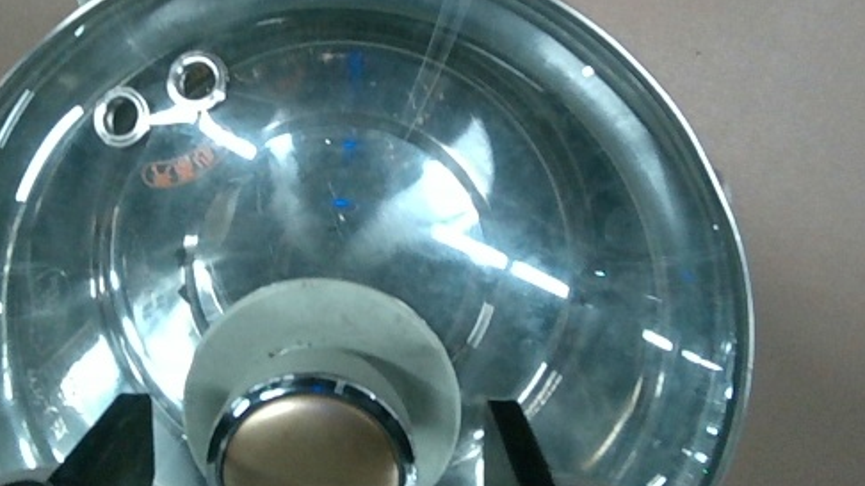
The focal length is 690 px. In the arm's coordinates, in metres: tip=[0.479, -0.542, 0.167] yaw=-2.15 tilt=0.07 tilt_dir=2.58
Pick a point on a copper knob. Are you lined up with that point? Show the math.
Copper knob: at (315, 470)
Going straight down, the gripper lands at: (318, 446)
Gap right in the image ≈ 0.001 m
Gap up in the image ≈ 0.006 m, after correcting for the viewing angle (in raw pixels, the point is below the landing spot)
Image right, in the arm's axes = (cos(yaw), sin(yaw)) = (cos(-2.15), sin(-2.15)) = (-0.547, -0.837)
Image up, in the arm's axes = (-sin(yaw), cos(yaw)) = (0.837, -0.547)
Move = gap right × image right + gap up × image up = 0.001 × (-0.547, -0.837) + 0.006 × (0.837, -0.547) = (0.004, -0.004) m
Goal = tip + move = (0.479, -0.542) + (0.004, -0.004) = (0.483, -0.546) m
Distance to move = √(0.004² + (-0.004)²) = 0.006 m
Lined up (within 0.02 m)? 0.006 < 0.02, so yes
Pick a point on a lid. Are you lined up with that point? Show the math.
Lid: at (356, 161)
Going straight down, the gripper lands at: (318, 446)
Gap right in the image ≈ 0.010 m
Gap up in the image ≈ 0.058 m
Image right, in the arm's axes = (cos(yaw), sin(yaw)) = (cos(-2.15), sin(-2.15)) = (-0.547, -0.837)
Image up, in the arm's axes = (-sin(yaw), cos(yaw)) = (0.837, -0.547)
Move = gap right × image right + gap up × image up = 0.010 × (-0.547, -0.837) + 0.058 × (0.837, -0.547) = (0.043, -0.040) m
Goal = tip + move = (0.479, -0.542) + (0.043, -0.040) = (0.522, -0.582) m
Distance to move = √(0.043² + (-0.040)²) = 0.059 m
Lined up (within 0.02 m)? 0.059 ≥ 0.02, so no
